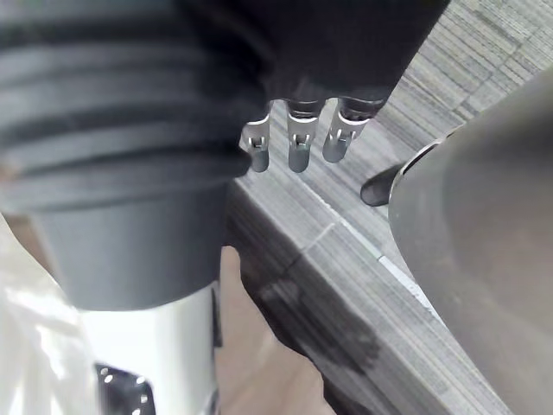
* **camera distance the point at [320, 280] minus the point at [371, 54]:** 55.2cm
* **depth to the point at [325, 260]:** 62.3cm
* **the point at [416, 146] distance from lens:** 51.9cm
